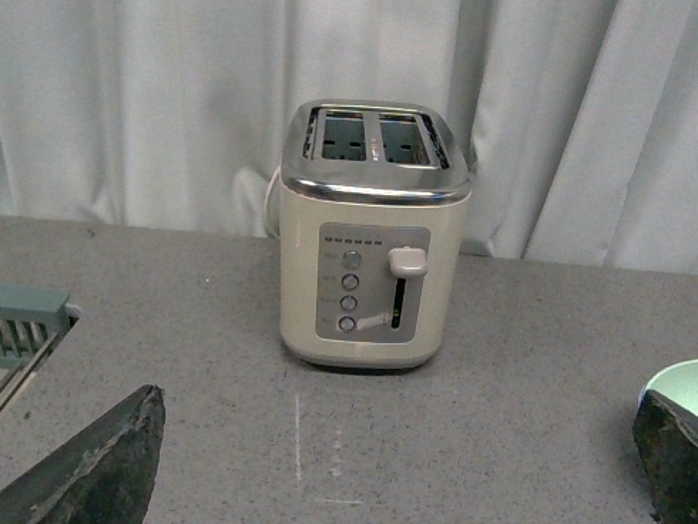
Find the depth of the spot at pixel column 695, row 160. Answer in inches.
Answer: 25.4
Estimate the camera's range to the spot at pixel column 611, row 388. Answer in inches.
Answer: 20.5
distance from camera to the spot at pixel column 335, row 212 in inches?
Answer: 16.7
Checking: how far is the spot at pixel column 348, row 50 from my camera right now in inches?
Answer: 24.9
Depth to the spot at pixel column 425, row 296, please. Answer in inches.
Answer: 18.3
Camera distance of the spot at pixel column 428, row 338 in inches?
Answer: 19.4
